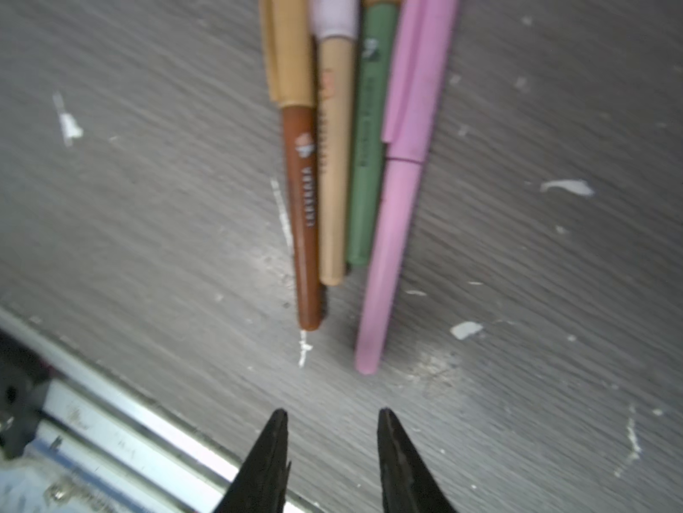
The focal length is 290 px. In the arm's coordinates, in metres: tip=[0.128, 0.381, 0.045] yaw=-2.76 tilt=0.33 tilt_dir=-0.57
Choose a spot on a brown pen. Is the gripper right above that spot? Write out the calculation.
Brown pen: pixel (307, 223)
Going straight down, the gripper lands at: (355, 367)
Offset right in the image ≈ -0.017 m
Offset up in the image ≈ 0.059 m
Image right, in the arm's axes = (cos(yaw), sin(yaw)) = (cos(-2.76), sin(-2.76)) = (-0.928, -0.372)
Image up, in the arm's axes = (-sin(yaw), cos(yaw)) = (0.372, -0.928)
Move = offset right × image right + offset up × image up = -0.017 × (-0.928, -0.372) + 0.059 × (0.372, -0.928) = (0.038, -0.048) m
New position = tip + move = (0.128, 0.381) + (0.038, -0.048) = (0.166, 0.333) m
Length of the move = √(0.038² + (-0.048)²) = 0.061 m
Lined up (within 0.02 m)? 0.061 ≥ 0.02, so no
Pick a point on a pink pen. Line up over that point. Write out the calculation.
Pink pen: pixel (390, 223)
Going straight down, the gripper lands at: (355, 367)
Offset right in the image ≈ 0.013 m
Offset up in the image ≈ 0.059 m
Image right, in the arm's axes = (cos(yaw), sin(yaw)) = (cos(-2.76), sin(-2.76)) = (-0.928, -0.372)
Image up, in the arm's axes = (-sin(yaw), cos(yaw)) = (0.372, -0.928)
Move = offset right × image right + offset up × image up = 0.013 × (-0.928, -0.372) + 0.059 × (0.372, -0.928) = (0.010, -0.060) m
New position = tip + move = (0.128, 0.381) + (0.010, -0.060) = (0.138, 0.321) m
Length of the move = √(0.010² + (-0.060)²) = 0.061 m
Already lined up (within 0.02 m)? 0.061 ≥ 0.02, so no
